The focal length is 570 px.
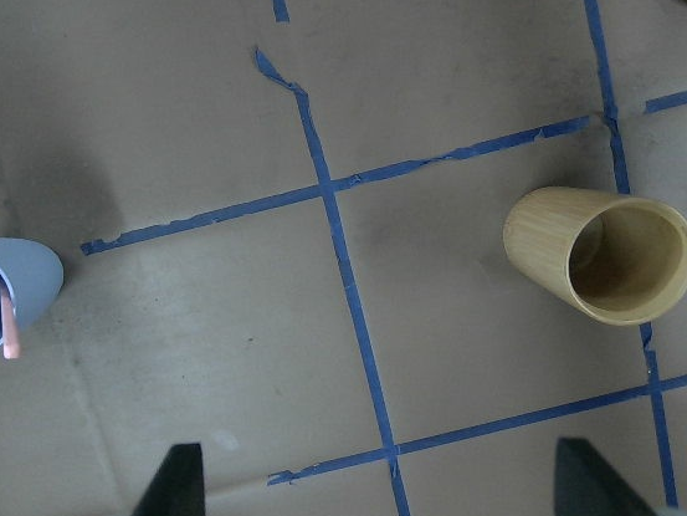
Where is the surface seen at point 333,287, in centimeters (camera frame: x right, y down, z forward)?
(-0.8, 2.5, 48.7)

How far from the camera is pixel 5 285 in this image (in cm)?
38.2

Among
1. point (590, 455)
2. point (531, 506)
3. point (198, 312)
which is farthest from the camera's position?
point (531, 506)

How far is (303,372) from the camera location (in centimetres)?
50.0

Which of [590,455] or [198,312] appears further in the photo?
[198,312]

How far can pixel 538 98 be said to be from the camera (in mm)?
463

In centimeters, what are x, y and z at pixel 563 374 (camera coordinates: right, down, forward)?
(19.1, 10.2, 50.5)

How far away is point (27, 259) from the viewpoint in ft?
1.357

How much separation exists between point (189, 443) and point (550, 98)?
42.4cm

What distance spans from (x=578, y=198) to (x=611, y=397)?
213 millimetres

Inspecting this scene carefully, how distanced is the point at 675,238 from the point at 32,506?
1.856 ft

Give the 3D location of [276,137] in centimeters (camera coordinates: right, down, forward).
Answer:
(-5.5, -9.8, 46.4)

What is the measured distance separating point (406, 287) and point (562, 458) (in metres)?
0.346

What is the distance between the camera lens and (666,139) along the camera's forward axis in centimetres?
47.1

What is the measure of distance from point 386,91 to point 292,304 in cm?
19.2

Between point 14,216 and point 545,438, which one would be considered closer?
point 14,216

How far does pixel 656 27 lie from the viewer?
0.454 m

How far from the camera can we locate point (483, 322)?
19.49 inches

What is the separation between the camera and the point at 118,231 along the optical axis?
1.557 feet

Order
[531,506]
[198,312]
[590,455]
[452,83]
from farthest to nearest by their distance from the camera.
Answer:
[531,506], [198,312], [452,83], [590,455]

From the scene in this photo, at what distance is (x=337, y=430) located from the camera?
1.672 ft

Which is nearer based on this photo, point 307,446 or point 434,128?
point 434,128

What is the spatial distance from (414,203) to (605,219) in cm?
15.4
